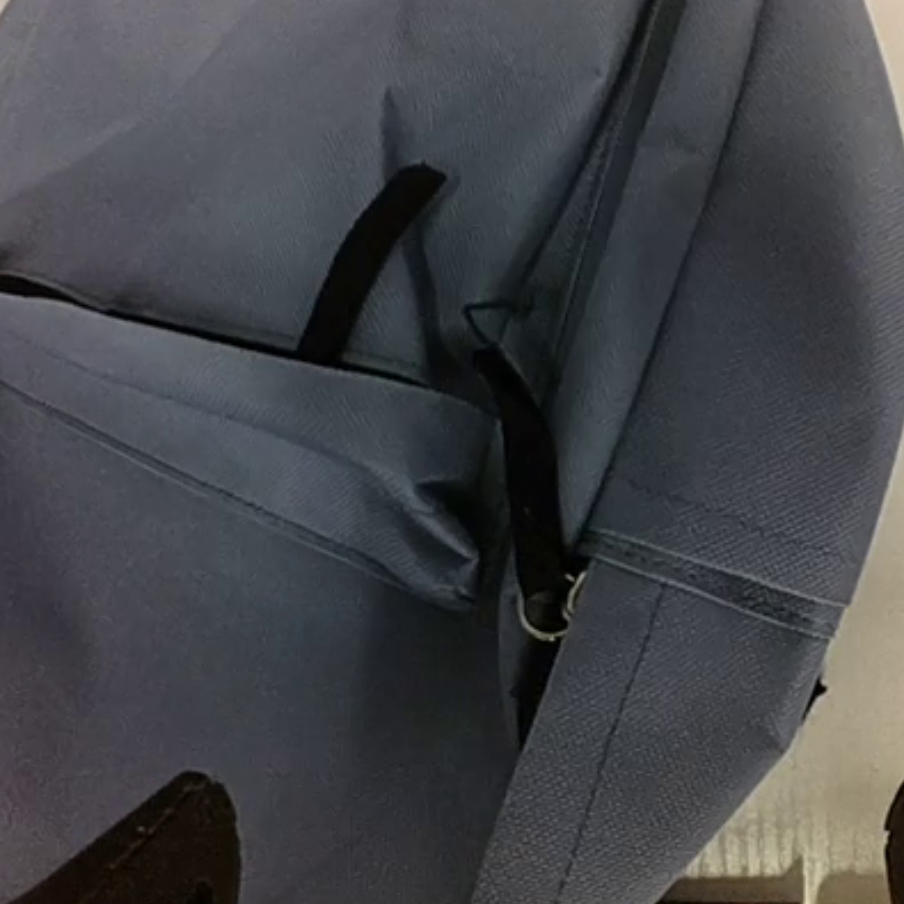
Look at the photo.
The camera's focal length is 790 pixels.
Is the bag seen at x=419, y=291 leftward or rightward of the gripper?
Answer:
left
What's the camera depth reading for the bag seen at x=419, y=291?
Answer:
0.196 m
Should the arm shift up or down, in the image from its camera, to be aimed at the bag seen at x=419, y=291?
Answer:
up
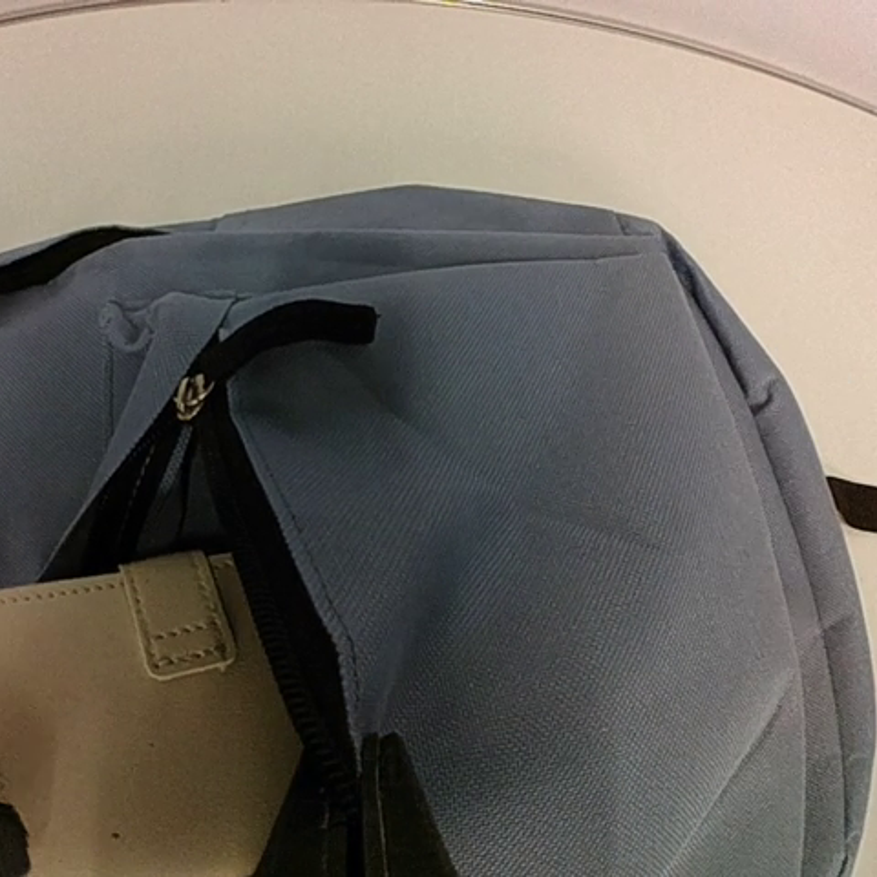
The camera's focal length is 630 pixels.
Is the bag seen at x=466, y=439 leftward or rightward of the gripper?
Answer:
right
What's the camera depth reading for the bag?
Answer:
0.159 m
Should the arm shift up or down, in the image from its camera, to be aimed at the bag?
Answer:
up
